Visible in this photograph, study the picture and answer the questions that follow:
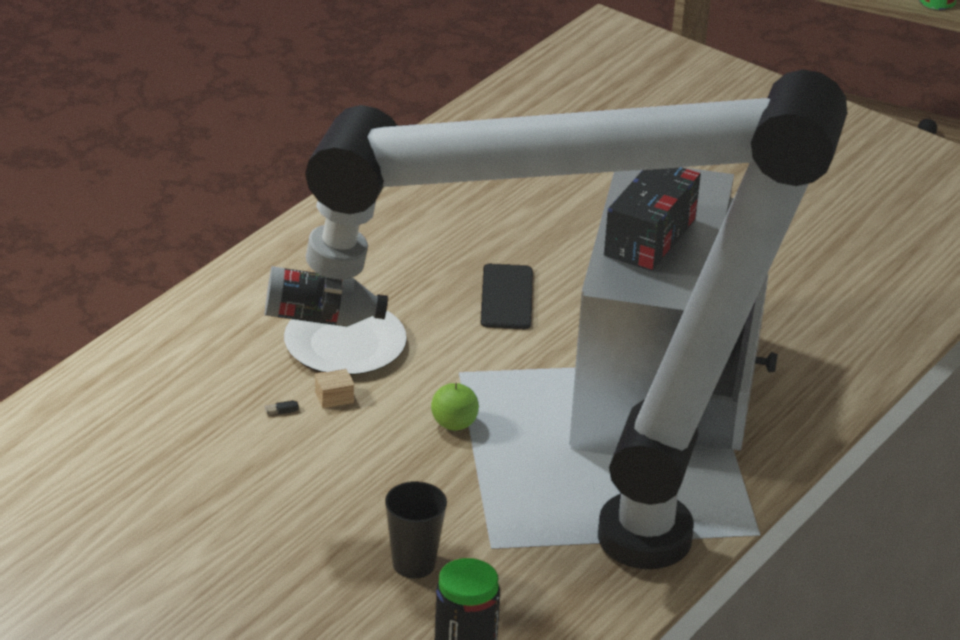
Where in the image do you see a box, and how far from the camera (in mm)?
(651, 216), 3062 mm

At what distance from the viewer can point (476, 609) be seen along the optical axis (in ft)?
9.16

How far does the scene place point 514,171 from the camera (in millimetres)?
2760

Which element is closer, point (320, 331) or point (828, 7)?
point (320, 331)

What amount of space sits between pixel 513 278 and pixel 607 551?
57.7cm

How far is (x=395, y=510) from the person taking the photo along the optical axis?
297.7 centimetres

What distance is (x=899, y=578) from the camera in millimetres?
2703

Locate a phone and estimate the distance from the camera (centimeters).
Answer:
(506,296), 344.1 centimeters

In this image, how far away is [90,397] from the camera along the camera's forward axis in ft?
10.62

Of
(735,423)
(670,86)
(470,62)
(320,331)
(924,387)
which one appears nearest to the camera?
(924,387)

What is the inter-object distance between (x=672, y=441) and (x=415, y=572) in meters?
0.35

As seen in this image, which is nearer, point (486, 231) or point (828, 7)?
point (486, 231)

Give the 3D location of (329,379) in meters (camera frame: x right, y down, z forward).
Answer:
(-0.196, 0.078, 3.238)

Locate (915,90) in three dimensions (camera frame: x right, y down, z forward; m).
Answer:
(0.947, -0.499, 5.404)

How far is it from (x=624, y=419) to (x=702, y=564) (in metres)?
0.23

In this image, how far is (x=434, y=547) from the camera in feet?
9.71

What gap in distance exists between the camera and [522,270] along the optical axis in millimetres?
3492

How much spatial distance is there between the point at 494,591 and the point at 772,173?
56.8 centimetres

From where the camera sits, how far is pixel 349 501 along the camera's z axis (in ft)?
10.14
